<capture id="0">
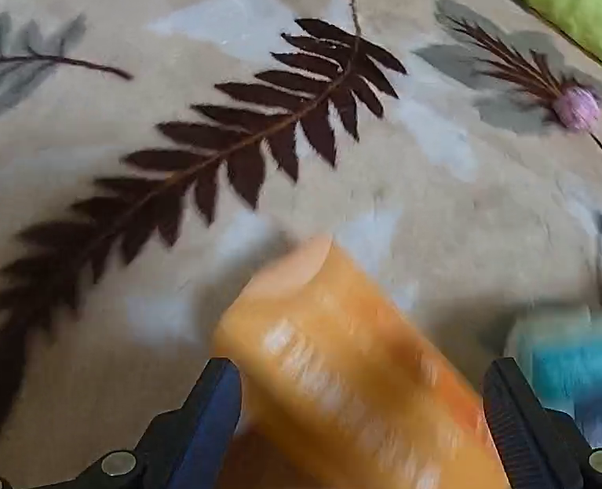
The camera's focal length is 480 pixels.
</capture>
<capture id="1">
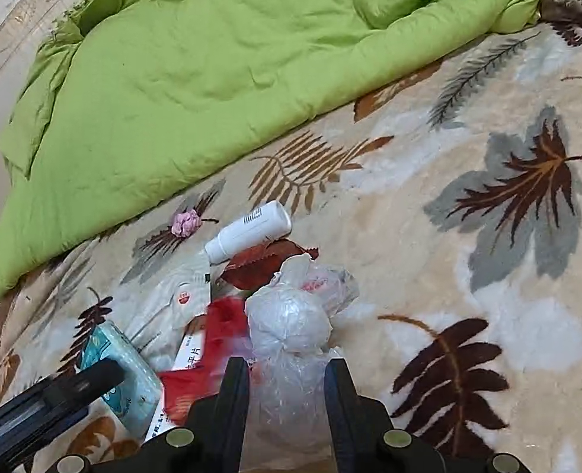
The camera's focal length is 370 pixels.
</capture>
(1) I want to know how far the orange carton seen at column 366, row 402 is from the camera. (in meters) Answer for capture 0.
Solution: The camera sees the orange carton seen at column 366, row 402 at a depth of 0.129 metres.
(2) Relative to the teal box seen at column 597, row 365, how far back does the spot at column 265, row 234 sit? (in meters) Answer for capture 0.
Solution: How much farther the spot at column 265, row 234 is than the teal box seen at column 597, row 365 from the camera: 0.044 metres.
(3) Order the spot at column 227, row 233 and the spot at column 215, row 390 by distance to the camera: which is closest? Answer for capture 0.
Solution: Weighing the spot at column 227, row 233 against the spot at column 215, row 390 for camera distance, the nearer is the spot at column 215, row 390.
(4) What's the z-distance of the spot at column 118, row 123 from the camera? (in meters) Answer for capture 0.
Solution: In camera coordinates, the spot at column 118, row 123 has a depth of 0.162 metres.
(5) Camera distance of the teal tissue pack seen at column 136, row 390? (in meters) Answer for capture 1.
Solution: The teal tissue pack seen at column 136, row 390 is at a depth of 0.209 metres.
